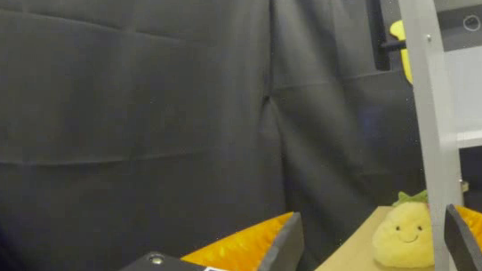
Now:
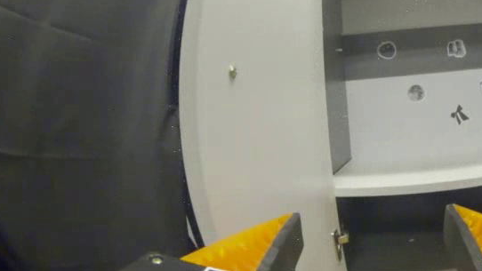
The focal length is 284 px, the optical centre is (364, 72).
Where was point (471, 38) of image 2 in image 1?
out of view
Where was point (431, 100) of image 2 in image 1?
out of view
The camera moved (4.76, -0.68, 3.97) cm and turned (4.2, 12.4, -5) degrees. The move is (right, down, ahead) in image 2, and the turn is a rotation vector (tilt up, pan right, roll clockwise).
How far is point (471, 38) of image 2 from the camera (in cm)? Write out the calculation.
Match in image 1: out of view, so can't triangulate
Depth ≈ 30.7 cm
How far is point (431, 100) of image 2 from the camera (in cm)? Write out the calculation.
Match in image 1: out of view, so can't triangulate
Depth ≈ 30.7 cm
